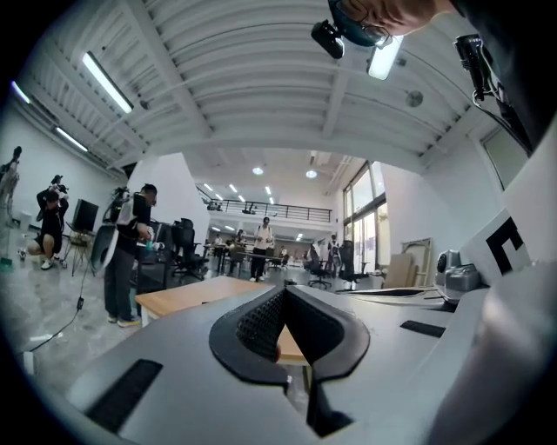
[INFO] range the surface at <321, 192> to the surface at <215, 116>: 5.75 m
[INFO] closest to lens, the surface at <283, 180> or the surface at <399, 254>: the surface at <399, 254>
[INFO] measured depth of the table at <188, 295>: 0.65 m
